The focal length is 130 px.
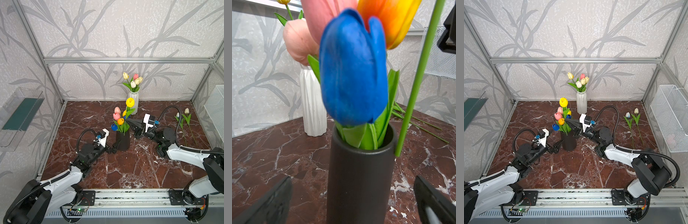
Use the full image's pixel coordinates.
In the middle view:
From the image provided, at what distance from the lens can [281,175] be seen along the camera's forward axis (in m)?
0.331

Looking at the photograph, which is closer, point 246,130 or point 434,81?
point 246,130

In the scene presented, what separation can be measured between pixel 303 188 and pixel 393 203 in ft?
0.686

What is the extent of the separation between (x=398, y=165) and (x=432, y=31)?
0.366 meters

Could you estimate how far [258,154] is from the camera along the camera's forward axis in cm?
39.1

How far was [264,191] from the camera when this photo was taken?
0.976 feet

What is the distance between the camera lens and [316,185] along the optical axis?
1.009 ft

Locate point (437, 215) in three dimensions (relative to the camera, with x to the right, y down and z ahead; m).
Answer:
(0.052, 0.053, 0.065)

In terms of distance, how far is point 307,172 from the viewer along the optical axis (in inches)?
13.36

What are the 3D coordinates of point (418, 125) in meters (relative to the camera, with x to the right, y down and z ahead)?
(0.340, 0.057, 0.548)

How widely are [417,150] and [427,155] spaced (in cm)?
3.1

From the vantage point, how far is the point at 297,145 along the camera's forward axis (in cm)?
42.3

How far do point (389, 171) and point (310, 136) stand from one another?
381 millimetres

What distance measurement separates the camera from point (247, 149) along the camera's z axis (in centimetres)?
40.4

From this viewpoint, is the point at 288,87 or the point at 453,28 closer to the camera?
the point at 453,28

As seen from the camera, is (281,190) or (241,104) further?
(241,104)

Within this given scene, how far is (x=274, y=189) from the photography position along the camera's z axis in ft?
0.265

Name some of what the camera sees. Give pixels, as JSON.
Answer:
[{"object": "black vase", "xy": [360, 174]}]
